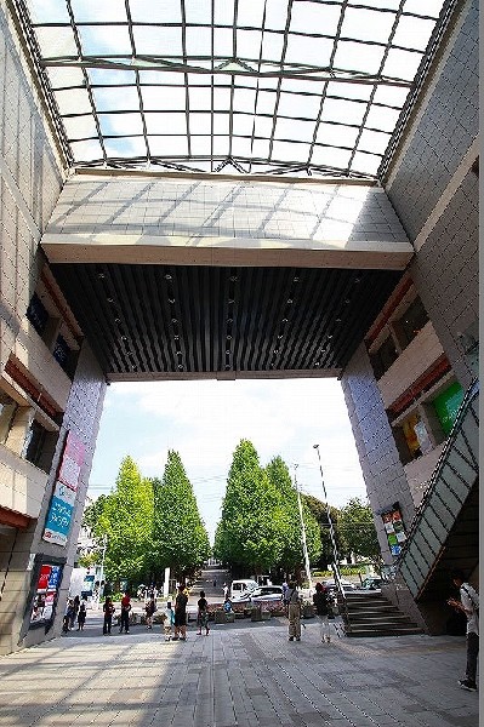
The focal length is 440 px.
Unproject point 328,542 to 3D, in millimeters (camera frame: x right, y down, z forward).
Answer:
(11561, 24018, 58906)

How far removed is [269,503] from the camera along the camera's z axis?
1805 inches

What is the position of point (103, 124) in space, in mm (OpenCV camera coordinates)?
(-5594, -9691, 17750)

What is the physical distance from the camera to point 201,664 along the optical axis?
10789 mm

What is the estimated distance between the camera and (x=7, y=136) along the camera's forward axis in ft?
41.6

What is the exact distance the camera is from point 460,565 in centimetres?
1196

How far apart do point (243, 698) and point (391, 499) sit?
14.3 metres

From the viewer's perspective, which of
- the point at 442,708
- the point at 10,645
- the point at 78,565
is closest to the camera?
the point at 442,708

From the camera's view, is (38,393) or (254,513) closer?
(38,393)

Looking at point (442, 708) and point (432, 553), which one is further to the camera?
point (432, 553)

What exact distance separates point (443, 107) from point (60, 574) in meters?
23.1

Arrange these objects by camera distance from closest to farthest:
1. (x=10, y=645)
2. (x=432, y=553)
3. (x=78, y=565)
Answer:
(x=432, y=553), (x=10, y=645), (x=78, y=565)

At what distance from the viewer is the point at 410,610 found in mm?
14555

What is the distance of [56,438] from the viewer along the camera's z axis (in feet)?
60.0

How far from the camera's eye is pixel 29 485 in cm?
1548

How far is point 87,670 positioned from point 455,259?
15719 millimetres

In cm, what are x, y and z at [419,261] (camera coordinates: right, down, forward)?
(665, -385, 1647)

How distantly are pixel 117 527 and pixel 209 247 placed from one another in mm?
38939

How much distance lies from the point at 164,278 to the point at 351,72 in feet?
33.4

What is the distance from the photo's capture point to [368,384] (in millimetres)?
22281

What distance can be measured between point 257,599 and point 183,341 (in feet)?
55.0

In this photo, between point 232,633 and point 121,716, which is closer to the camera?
point 121,716

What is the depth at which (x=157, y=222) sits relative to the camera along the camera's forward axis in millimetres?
16406
